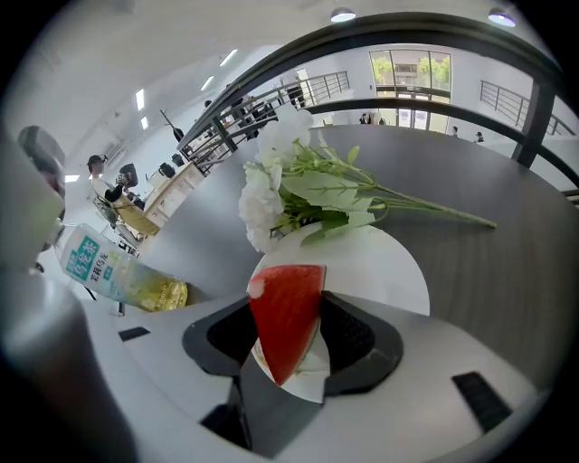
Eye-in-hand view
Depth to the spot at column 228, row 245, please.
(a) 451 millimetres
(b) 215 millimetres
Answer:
b
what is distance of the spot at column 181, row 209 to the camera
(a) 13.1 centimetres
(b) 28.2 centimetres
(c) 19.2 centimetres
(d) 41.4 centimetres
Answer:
d
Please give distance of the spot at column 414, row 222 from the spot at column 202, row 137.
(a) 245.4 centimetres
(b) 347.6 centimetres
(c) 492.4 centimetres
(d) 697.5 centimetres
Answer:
d
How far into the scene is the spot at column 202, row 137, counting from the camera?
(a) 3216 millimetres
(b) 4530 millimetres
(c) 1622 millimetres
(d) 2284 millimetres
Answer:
b
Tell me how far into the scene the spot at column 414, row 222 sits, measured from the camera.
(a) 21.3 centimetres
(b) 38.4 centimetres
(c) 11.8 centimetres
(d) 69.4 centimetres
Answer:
c
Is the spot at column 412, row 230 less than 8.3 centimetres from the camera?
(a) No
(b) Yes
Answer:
a
